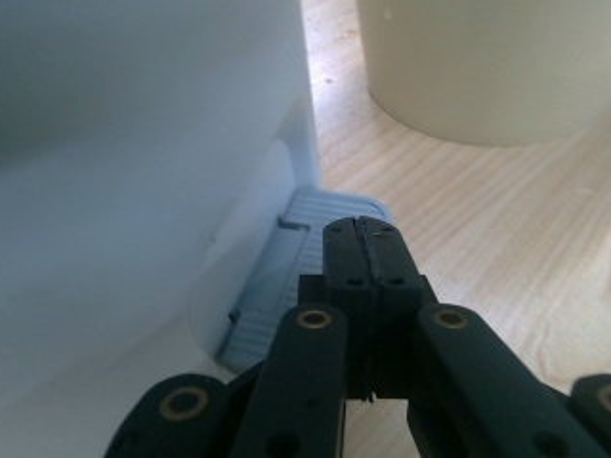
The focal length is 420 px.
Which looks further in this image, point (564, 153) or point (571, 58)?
point (564, 153)

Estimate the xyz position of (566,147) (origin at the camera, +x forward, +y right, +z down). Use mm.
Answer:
(185, 119, -37)

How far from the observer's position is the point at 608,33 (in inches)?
5.84

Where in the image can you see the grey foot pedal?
[293, 258]

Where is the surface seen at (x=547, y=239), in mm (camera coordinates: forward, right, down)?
(159, 95, 4)

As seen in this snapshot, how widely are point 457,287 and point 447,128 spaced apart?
0.08 meters

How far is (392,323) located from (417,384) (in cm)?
1.1

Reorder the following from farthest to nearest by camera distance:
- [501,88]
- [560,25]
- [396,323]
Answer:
[501,88] > [560,25] > [396,323]

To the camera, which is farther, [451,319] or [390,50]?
[390,50]

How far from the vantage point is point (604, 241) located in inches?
6.09

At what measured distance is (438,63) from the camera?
171 mm

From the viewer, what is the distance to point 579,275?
0.486ft

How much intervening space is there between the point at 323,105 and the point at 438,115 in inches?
2.65

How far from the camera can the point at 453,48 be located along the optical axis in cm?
16.1

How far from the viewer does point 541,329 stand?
0.457ft

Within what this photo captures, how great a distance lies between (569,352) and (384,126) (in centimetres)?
13.1

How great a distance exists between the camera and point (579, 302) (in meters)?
0.14

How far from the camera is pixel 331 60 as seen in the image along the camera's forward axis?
0.26m
